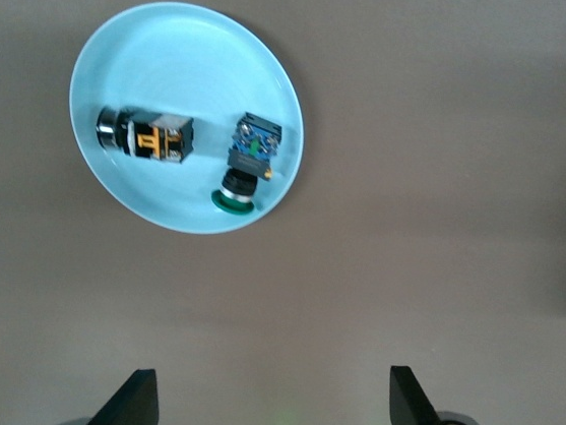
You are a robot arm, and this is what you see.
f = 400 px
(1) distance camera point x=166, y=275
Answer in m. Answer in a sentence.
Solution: Point x=166, y=275 is at a depth of 0.414m.
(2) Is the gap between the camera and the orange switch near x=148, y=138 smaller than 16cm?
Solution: No.
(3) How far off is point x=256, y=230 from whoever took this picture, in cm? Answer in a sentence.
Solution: Point x=256, y=230 lies at roughly 38.1cm from the camera.
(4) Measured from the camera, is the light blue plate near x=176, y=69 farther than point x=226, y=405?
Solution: No.
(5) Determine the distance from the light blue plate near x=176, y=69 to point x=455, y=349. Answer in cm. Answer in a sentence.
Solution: The real-world distance between the light blue plate near x=176, y=69 and point x=455, y=349 is approximately 40.8cm.
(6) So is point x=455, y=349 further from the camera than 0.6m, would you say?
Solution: No.
